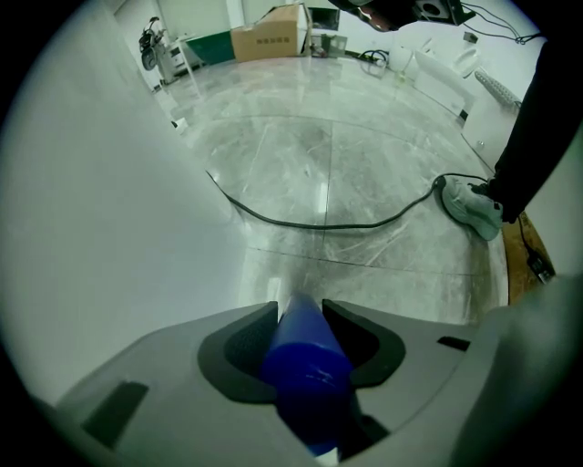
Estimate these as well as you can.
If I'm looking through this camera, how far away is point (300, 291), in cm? 20.7 centimetres
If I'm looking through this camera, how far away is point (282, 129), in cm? 33.3 centimetres
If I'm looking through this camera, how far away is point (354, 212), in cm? 24.9 centimetres
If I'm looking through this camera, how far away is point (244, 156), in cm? 30.0 centimetres
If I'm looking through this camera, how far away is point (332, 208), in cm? 25.1 centimetres
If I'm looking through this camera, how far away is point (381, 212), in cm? 24.7 centimetres
